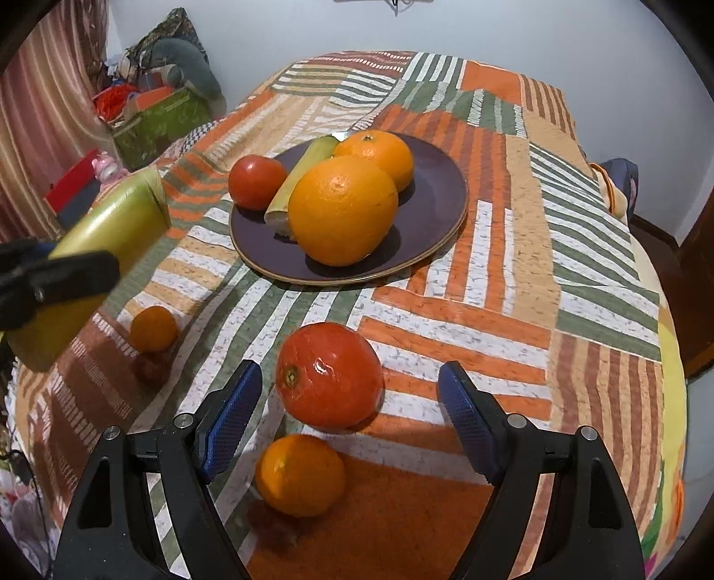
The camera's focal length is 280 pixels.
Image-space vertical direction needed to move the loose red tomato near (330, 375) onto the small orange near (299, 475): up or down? Down
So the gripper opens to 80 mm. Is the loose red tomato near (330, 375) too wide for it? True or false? False
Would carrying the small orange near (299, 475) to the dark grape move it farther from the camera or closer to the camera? Farther
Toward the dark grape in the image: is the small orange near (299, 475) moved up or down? Up
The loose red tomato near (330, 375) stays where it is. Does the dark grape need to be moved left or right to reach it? Right
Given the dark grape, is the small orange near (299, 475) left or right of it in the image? Right
